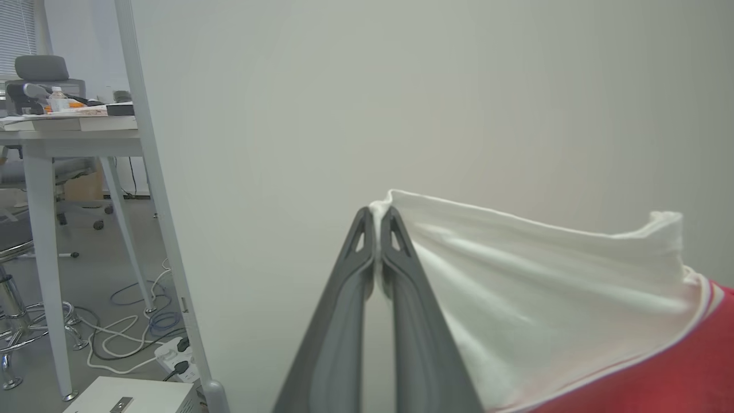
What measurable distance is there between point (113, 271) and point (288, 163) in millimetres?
1658

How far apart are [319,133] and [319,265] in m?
0.215

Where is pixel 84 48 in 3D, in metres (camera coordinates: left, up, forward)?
(2.223, 1.171, 2.089)

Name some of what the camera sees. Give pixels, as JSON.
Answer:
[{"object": "white sleeve", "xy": [516, 269]}]

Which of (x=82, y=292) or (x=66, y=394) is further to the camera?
(x=82, y=292)

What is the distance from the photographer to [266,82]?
15.74 inches

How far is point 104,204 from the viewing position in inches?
86.98

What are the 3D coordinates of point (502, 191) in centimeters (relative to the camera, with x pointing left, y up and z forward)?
(-20.1, 0.8, 41.0)

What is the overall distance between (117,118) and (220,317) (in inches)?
15.93

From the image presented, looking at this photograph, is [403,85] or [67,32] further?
[67,32]

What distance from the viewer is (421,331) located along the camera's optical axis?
6.0 cm

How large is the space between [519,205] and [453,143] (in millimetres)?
136

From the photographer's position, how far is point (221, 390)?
56.5 centimetres

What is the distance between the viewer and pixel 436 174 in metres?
0.411

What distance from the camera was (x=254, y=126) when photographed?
0.416 meters

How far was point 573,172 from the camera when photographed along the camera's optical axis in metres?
0.394

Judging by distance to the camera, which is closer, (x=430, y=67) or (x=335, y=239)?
(x=430, y=67)

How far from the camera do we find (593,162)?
38.9 cm
